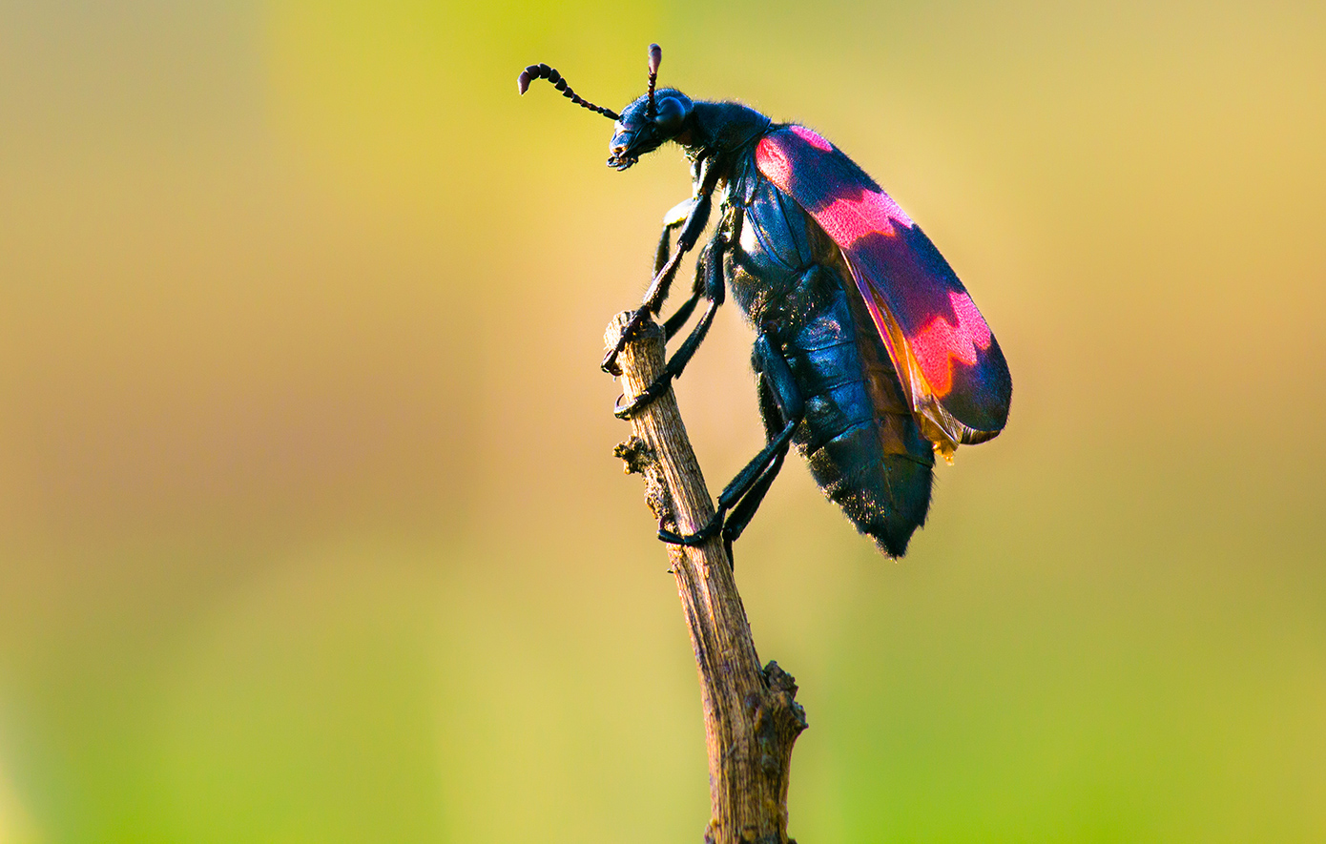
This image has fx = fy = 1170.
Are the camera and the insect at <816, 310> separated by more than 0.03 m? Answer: yes
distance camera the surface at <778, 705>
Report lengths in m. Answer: 0.047 m
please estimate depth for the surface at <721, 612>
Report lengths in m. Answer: 0.049 m
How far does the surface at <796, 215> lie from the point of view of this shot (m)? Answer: 0.057 m
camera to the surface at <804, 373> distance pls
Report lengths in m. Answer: 0.057 m
